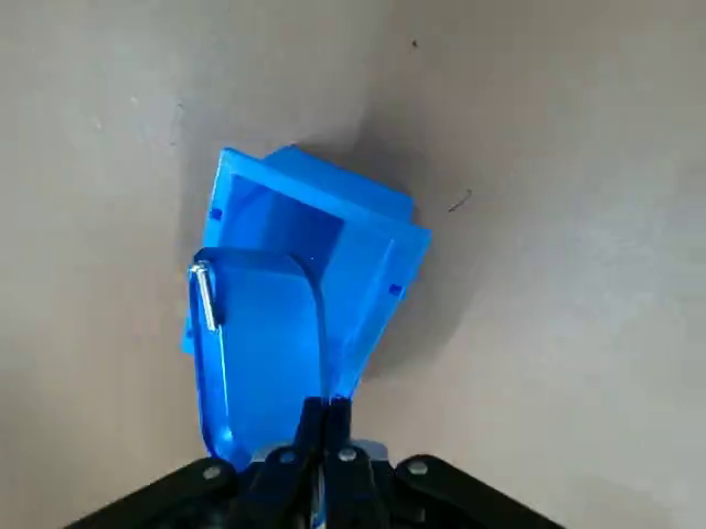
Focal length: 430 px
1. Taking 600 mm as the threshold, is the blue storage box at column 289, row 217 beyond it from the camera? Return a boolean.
False
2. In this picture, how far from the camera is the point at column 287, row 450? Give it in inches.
4.3 in.
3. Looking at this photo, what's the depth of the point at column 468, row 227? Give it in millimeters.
281 mm.
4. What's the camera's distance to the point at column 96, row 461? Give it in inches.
19.8 in.
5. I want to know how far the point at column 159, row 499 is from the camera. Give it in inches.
3.6 in.
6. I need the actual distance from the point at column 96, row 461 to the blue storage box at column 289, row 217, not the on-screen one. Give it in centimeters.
42.7 cm.
